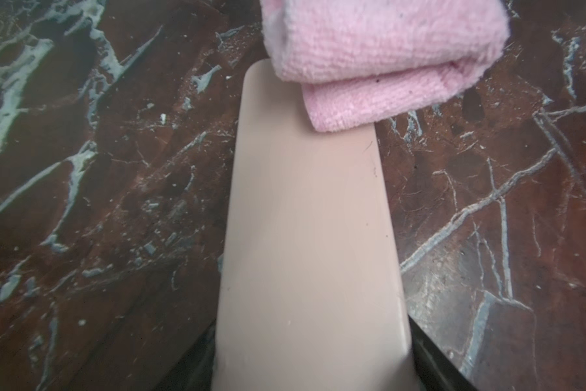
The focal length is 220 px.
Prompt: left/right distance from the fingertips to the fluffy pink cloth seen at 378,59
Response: Roughly 23 millimetres right.

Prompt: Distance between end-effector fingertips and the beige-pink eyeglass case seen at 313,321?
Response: Something like 26 millimetres.

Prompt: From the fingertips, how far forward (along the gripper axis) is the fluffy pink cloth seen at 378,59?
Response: About 25 millimetres along the axis.

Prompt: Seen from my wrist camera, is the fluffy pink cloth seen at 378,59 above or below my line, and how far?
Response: Go 93 millimetres up.

